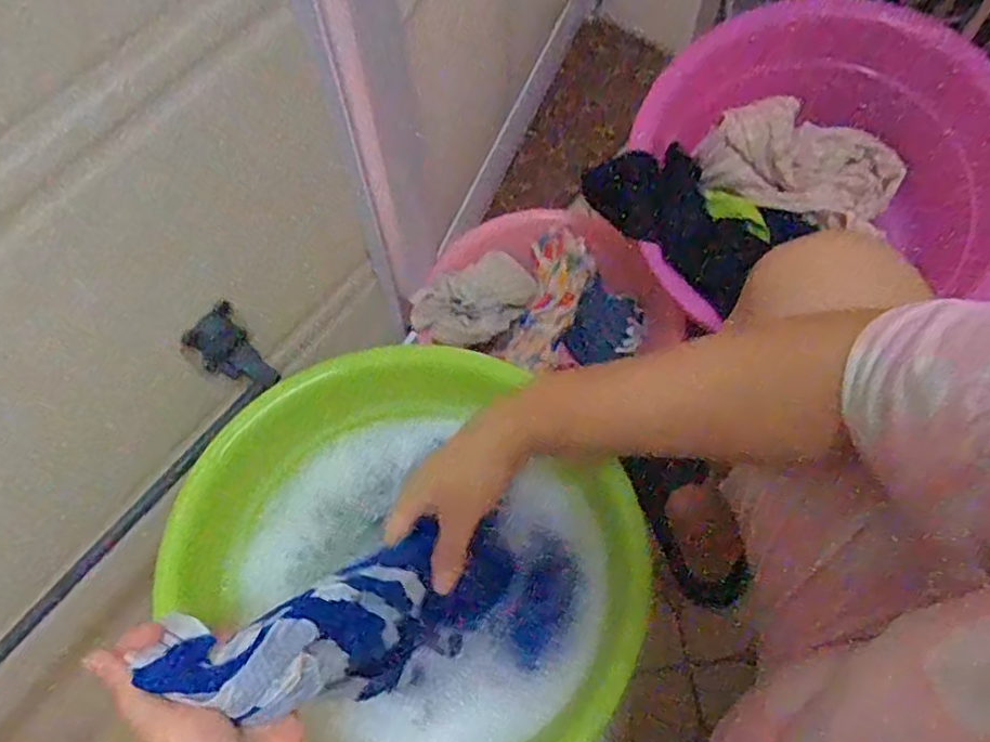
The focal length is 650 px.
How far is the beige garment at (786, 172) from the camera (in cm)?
78.5
